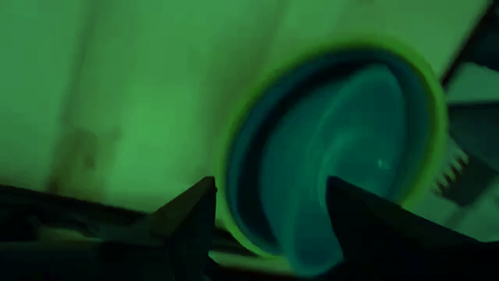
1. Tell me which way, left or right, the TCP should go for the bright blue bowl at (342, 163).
Right
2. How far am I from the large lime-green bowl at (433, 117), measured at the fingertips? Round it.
Approx. 16 centimetres
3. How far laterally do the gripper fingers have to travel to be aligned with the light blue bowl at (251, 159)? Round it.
Left: 1 centimetre
